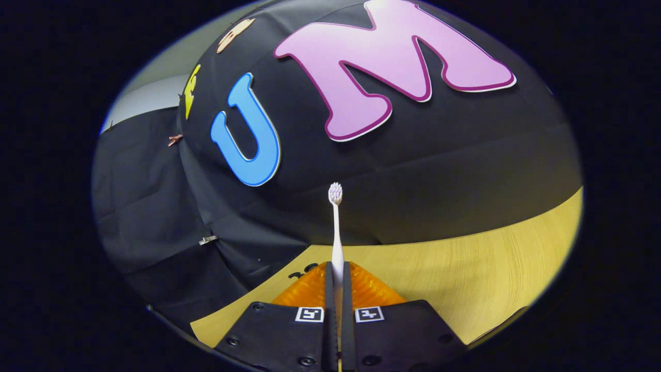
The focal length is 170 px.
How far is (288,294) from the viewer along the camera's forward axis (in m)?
0.080

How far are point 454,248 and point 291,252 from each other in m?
0.612

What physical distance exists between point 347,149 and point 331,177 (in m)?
0.083

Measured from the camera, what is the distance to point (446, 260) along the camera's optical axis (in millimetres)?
266

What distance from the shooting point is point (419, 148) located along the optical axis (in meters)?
0.222

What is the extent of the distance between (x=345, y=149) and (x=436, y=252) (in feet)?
1.075

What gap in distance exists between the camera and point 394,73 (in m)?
0.166

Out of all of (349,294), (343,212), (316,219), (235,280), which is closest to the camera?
(349,294)

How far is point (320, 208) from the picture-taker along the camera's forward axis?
0.428m

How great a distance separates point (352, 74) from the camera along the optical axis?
0.192 meters

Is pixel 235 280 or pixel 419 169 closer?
pixel 419 169

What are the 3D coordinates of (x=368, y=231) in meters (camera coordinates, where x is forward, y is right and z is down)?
(0.421, 0.097, 0.121)

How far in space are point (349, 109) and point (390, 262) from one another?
0.389 metres

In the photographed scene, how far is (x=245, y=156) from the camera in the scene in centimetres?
41.1

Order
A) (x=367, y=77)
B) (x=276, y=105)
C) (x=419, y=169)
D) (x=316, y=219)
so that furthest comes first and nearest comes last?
(x=316, y=219) → (x=276, y=105) → (x=419, y=169) → (x=367, y=77)

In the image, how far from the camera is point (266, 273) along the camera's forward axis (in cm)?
71.2

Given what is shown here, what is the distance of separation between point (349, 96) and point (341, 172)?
0.527 feet

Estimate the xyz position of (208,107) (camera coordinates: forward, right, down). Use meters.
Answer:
(0.391, -0.435, -0.335)

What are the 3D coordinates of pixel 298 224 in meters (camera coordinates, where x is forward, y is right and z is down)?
(0.542, -0.111, 0.126)

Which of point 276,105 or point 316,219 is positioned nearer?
point 276,105

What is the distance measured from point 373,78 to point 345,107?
71 mm

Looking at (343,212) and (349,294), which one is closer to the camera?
(349,294)

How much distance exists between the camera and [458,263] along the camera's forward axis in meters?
0.234
